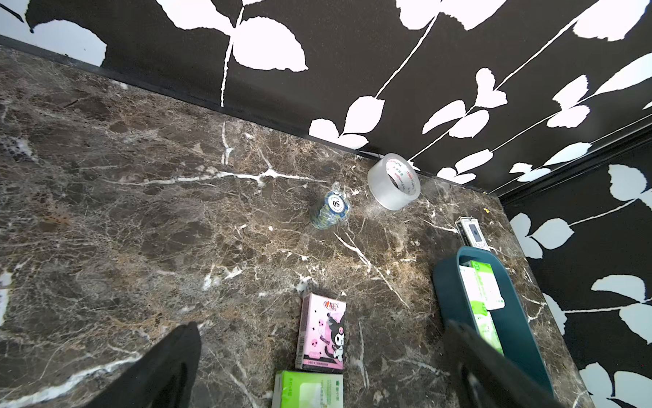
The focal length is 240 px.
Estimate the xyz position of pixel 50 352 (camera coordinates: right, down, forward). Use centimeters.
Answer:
(-21.8, 11.0, 19.7)

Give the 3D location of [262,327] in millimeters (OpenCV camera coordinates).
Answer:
(-73, 131, 282)

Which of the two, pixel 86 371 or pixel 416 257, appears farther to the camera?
pixel 416 257

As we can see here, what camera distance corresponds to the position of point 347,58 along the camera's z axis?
0.363 m

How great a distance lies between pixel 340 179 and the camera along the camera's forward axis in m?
0.450

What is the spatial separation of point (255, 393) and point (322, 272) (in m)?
0.147

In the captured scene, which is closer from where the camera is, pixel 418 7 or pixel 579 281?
pixel 418 7

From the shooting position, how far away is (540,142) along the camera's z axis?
0.598 meters

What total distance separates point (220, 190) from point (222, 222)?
1.69 inches

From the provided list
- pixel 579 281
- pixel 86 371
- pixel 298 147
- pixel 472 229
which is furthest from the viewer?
pixel 579 281

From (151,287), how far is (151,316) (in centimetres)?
2.5

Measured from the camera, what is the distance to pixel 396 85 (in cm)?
41.5

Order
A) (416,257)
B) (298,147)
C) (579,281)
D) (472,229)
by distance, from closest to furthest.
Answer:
(298,147) < (416,257) < (472,229) < (579,281)

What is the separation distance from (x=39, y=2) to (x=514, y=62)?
642 mm

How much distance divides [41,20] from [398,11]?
0.427 metres

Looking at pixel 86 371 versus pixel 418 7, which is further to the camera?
pixel 418 7

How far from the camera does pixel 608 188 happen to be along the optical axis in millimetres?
636

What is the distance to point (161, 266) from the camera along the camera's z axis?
0.257m

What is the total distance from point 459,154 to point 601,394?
0.665 meters

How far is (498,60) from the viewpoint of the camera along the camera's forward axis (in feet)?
1.283

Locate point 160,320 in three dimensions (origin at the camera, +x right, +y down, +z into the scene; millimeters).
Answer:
(-160, 104, 240)

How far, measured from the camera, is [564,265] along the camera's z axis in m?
0.699

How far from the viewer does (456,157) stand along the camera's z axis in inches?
24.30
